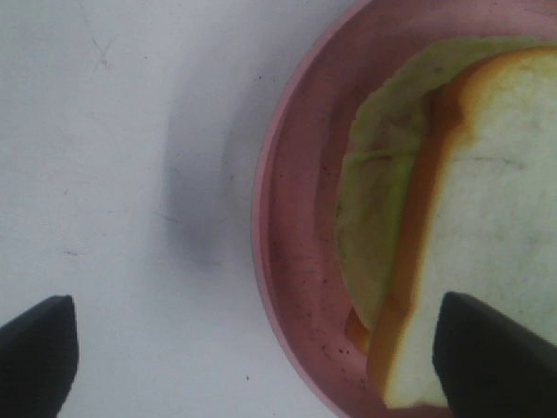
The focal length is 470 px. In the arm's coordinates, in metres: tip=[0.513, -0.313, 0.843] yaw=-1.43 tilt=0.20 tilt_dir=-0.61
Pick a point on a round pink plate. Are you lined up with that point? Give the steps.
Round pink plate: at (379, 33)
Where the gripper would land: (223, 231)
Gap right in the picture ~ 0.061 m
Gap up in the picture ~ 0.084 m
Picture right, in the arm's axes = (cos(yaw), sin(yaw)) = (cos(-1.43), sin(-1.43)) = (0.140, -0.990)
Picture up, in the arm's axes = (-sin(yaw), cos(yaw)) = (0.990, 0.140)
Move = gap right * picture right + gap up * picture up = 0.061 * (0.140, -0.990) + 0.084 * (0.990, 0.140) = (0.092, -0.049) m
Goal = tip + move = (0.513, -0.313) + (0.092, -0.049) = (0.605, -0.362) m
Distance to move = sqrt(0.092**2 + (-0.049)**2) = 0.104 m
Lined up (within 0.02 m)? 0.104 >= 0.02, so no
